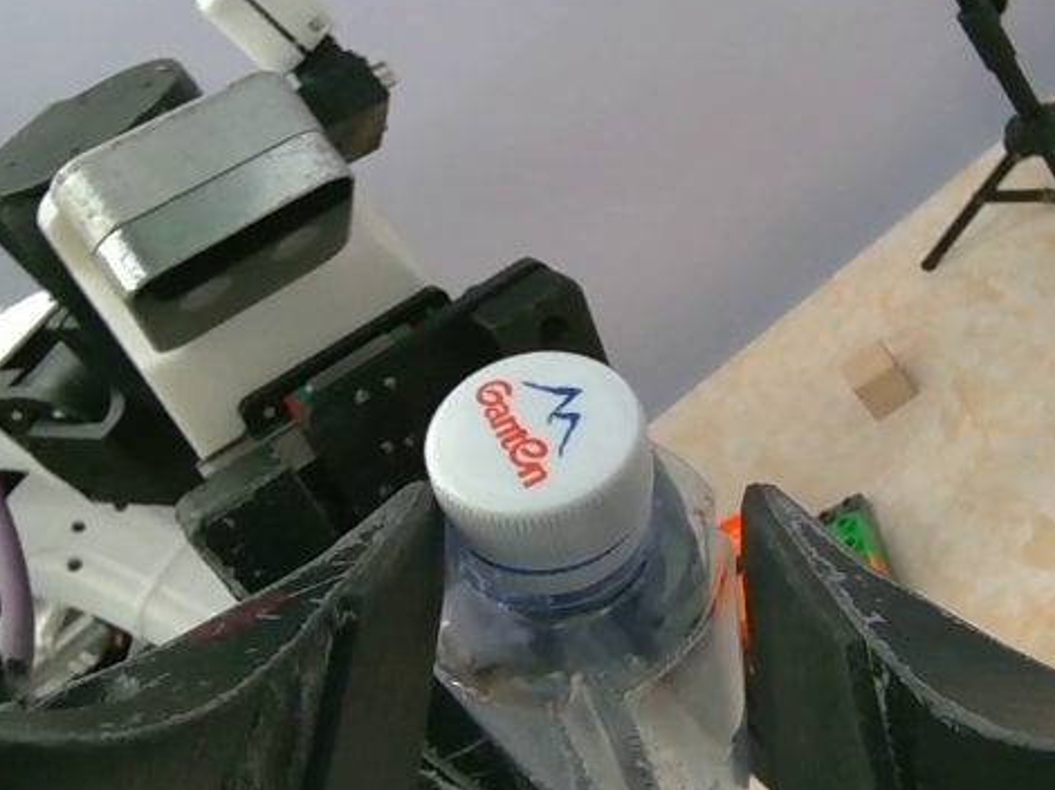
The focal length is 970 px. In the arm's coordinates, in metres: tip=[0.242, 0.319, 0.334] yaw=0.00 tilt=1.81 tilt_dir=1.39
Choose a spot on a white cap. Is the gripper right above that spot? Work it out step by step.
White cap: pixel (539, 454)
Going straight down, the gripper lands at: (596, 506)
Error right in the picture ≈ 0.005 m, after correcting for the viewing angle (in raw pixels, the point is left of the landing spot)
Error up in the picture ≈ -0.011 m, after correcting for the viewing angle (in raw pixels, the point is above the landing spot)
Picture right, in the arm's axes = (cos(yaw), sin(yaw)) = (cos(0.00), sin(0.00)) = (1.000, 0.000)
Picture up, in the arm's axes = (-sin(yaw), cos(yaw)) = (0.000, 1.000)
Move = error right × picture right + error up × picture up = 0.005 × (1.000, 0.000) + (-0.011) × (0.000, 1.000) = (0.005, -0.011) m
Target = tip + move = (0.242, 0.319) + (0.005, -0.011) = (0.247, 0.308) m
Distance to move = √(0.005² + (-0.011)²) = 0.012 m
Lined up (within 0.02 m)? 0.012 < 0.02, so yes
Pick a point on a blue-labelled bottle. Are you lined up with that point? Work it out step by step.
Blue-labelled bottle: pixel (591, 611)
Going straight down, the gripper lands at: (596, 506)
Error right in the picture ≈ -0.002 m
Error up in the picture ≈ -0.019 m
Picture right, in the arm's axes = (cos(yaw), sin(yaw)) = (cos(0.00), sin(0.00)) = (1.000, 0.000)
Picture up, in the arm's axes = (-sin(yaw), cos(yaw)) = (0.000, 1.000)
Move = error right × picture right + error up × picture up = -0.002 × (1.000, 0.000) + (-0.019) × (0.000, 1.000) = (-0.002, -0.019) m
Target = tip + move = (0.242, 0.319) + (-0.002, -0.019) = (0.240, 0.300) m
Distance to move = √((-0.002)² + (-0.019)²) = 0.019 m
Lined up (within 0.02 m)? 0.019 < 0.02, so yes
